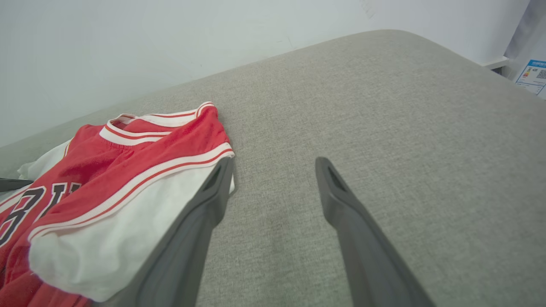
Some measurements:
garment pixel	(x=107, y=179)
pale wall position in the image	(x=170, y=42)
